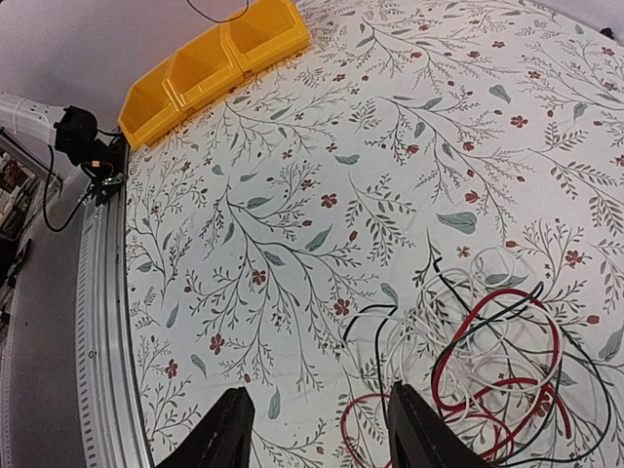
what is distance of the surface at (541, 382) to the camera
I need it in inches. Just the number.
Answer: 6.4
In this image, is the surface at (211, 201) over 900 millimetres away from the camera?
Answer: no
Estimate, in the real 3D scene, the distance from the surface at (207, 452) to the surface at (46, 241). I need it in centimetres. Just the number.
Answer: 82.9
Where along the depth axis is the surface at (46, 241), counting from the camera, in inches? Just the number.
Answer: 24.3
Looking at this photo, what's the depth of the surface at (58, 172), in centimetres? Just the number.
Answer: 71.5
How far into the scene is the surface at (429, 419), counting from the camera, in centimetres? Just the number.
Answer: 6.9
